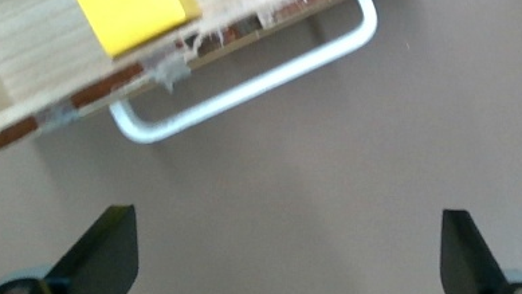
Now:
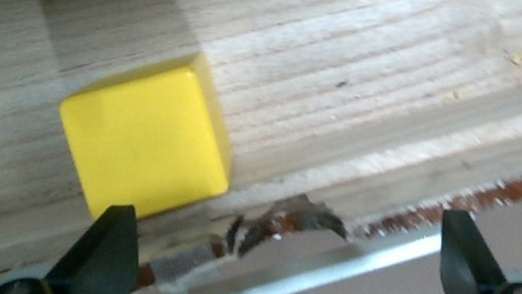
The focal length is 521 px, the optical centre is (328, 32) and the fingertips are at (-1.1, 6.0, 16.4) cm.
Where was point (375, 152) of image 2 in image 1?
out of view
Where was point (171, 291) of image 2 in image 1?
[156, 78]
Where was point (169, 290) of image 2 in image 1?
[155, 76]
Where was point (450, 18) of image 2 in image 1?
out of view
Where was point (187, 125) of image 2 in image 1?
out of view
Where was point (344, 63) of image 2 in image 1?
out of view
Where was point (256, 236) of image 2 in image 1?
[209, 41]
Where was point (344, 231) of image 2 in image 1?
[259, 21]
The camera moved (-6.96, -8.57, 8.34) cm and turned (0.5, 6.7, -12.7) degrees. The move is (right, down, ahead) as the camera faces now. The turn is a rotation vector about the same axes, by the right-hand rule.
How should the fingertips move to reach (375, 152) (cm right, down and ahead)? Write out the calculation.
Match in image 1: out of view, so can't triangulate
Depth ≈ 21.1 cm
Right of the camera = (x - centre x) * depth / focal length = (375 - 328) * 21.1 / 521 = 1.9 cm
Down from the camera = (y - centre y) * depth / focal length = (152 - 32) * 21.1 / 521 = 4.9 cm
Offset = (right, down, depth) - fingertips = (1.9, 4.9, 21.1) - (-1.1, 6.0, 16.4) = (3.0, -1.1, 4.7) cm
Is that point where the fingertips would close? no
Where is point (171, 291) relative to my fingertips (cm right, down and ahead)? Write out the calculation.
Match in image 1: (156, 78)
Lens distortion: small
With the camera's turn undone = (156, 78) rotated by (-0.5, -6.7, 12.7) degrees = (79, 37)
Parallax in y = 37 - 291 = -254 px
Pixels from centre = 37 - 32 = 5 px
Depth = (focal length * move down - pixels from centre * move ahead) / parallax = (521 * (-8.57) - 5 * 8.34) / (-254) = (-4464.97 - 41.7) / (-254) = -4506.67 / (-254) = 17.7 cm
Right of the camera = (x - centre x) * depth / focal length = (171 - 328) * 17.7 / 521 = -5.3 cm
Down from the camera = (y - centre y) * depth / focal length = (291 - 32) * 17.7 / 521 = 8.8 cm
Offset = (right, down, depth) - fingertips = (-5.3, 8.8, 17.7) - (-1.1, 6.0, 16.4) = (-4.2, 2.8, 1.3) cm
Is that point where the fingertips would close? no
